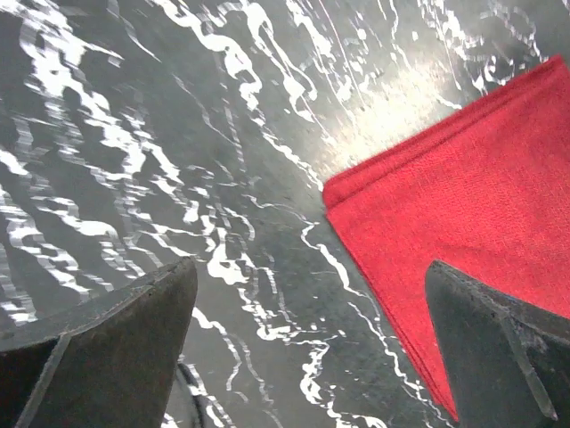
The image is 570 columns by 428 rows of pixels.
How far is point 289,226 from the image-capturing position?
14.84 inches

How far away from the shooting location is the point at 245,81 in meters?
0.374

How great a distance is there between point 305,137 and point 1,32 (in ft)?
1.054

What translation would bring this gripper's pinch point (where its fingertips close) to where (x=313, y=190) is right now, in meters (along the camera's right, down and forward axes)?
(0.018, -0.042, 0.222)

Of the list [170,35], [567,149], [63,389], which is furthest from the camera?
[170,35]

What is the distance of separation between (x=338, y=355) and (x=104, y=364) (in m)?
0.325

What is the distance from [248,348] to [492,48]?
0.370m

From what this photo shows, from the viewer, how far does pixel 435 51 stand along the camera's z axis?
34.6cm

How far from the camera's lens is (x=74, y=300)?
1.358 feet

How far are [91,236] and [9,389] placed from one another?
0.378m

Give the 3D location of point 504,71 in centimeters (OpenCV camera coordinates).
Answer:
(20.3, -13.1, 33.9)

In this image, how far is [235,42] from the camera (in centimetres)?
37.2

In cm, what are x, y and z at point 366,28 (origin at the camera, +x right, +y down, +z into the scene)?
(7.7, -17.2, 35.4)

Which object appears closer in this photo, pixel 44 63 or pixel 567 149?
pixel 567 149

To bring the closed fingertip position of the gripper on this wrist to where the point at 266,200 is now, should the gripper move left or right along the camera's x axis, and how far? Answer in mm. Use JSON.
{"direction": "left", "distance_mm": 26}

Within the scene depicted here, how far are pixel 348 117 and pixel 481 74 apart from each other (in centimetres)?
12.8

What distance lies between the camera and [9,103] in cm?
40.8

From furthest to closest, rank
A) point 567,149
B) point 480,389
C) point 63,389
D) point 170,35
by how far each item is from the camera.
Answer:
point 170,35 → point 567,149 → point 480,389 → point 63,389

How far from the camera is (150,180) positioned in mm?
394

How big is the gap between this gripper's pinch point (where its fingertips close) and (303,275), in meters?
0.233

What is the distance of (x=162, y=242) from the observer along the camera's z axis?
1.301 feet

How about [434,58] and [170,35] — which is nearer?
[434,58]

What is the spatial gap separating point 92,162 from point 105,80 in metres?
0.082

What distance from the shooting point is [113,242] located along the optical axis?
0.404 m

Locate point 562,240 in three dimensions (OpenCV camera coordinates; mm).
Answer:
(257, 24, 334)

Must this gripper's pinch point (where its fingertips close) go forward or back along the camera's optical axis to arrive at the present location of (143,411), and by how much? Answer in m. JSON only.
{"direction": "back", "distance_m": 0.043}

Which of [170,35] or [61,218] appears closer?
[170,35]
